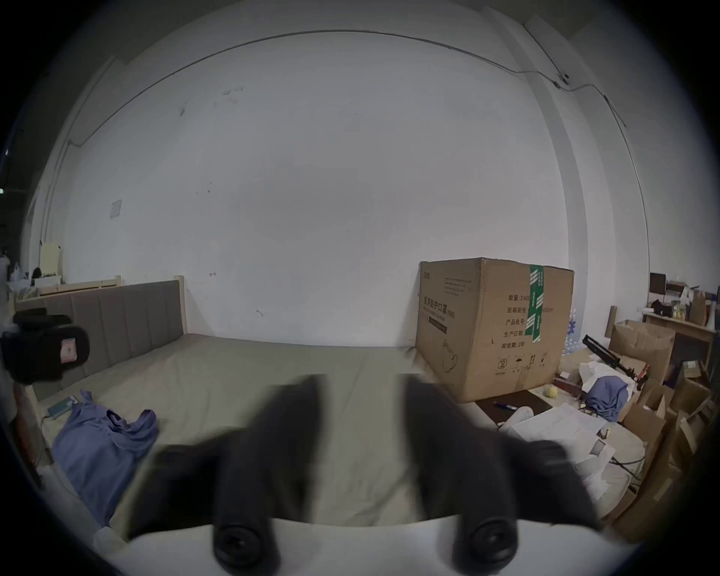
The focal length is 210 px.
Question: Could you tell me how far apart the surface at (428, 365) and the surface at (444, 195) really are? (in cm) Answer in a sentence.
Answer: The vector from the surface at (428, 365) to the surface at (444, 195) has a length of 97.4 centimetres.

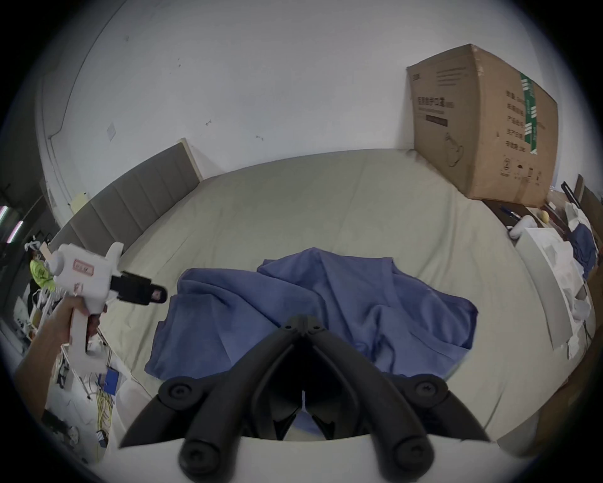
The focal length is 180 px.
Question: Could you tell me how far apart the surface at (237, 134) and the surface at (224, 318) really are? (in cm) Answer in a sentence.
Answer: The vector from the surface at (237, 134) to the surface at (224, 318) has a length of 114.0 centimetres.

